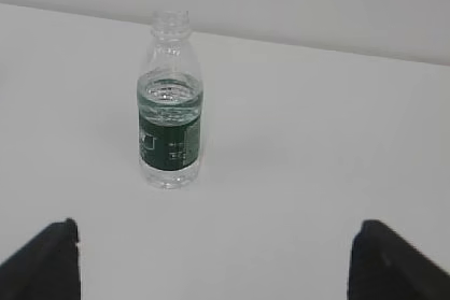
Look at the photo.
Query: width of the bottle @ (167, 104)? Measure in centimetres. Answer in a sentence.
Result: The bottle @ (167, 104) has a width of 5.8 centimetres.
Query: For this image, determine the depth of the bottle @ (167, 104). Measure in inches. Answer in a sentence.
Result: Along the camera's viewing axis, the bottle @ (167, 104) is 17.9 inches out.
